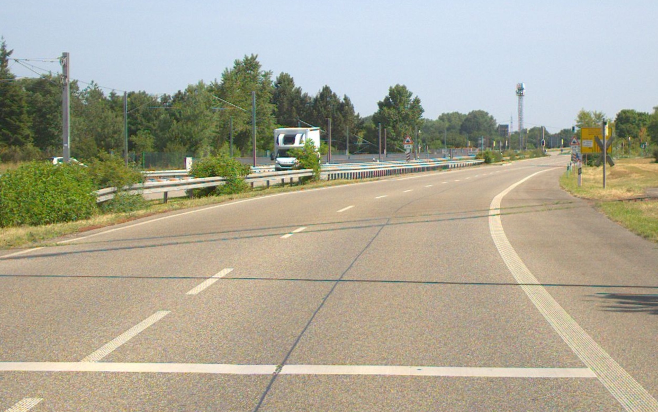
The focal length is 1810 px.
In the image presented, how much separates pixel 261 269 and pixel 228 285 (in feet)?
8.76

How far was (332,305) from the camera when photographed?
17.7m

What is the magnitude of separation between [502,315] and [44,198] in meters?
21.4

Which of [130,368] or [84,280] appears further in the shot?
[84,280]

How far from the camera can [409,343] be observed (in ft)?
46.9

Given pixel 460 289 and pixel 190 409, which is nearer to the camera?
pixel 190 409

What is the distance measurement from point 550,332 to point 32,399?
553 cm

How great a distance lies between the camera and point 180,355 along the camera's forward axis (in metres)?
13.4

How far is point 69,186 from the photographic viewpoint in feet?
127

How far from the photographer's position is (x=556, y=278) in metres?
21.3

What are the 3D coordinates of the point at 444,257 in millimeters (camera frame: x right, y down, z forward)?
(1602, 714, 25018)

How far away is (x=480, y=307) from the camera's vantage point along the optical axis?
1775 centimetres

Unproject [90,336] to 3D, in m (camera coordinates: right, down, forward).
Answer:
(-1.92, 1.05, 14.65)

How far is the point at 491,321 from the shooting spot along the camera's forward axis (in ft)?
53.3

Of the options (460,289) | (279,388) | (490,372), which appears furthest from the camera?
(460,289)

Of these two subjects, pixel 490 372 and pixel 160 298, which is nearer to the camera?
pixel 490 372

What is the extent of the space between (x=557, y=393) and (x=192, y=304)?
6.77 m

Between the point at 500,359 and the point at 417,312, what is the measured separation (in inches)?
145

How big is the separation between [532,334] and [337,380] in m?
3.46

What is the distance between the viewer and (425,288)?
65.4ft

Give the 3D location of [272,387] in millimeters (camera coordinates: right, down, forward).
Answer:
(-360, 1160, 11734)

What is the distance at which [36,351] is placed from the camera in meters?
13.7

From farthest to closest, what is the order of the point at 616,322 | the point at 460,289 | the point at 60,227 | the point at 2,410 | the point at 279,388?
the point at 60,227 > the point at 460,289 > the point at 616,322 > the point at 279,388 > the point at 2,410
